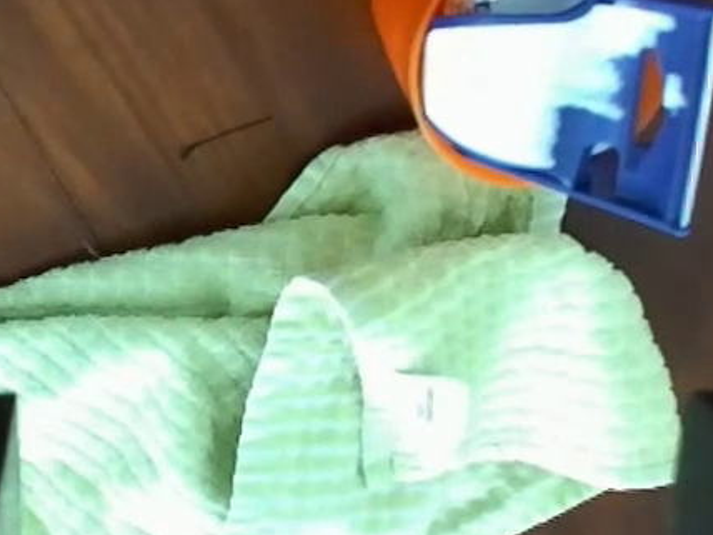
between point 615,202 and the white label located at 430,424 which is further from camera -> white label located at 430,424
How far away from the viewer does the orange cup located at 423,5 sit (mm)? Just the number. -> 346
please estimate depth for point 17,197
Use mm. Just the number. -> 420
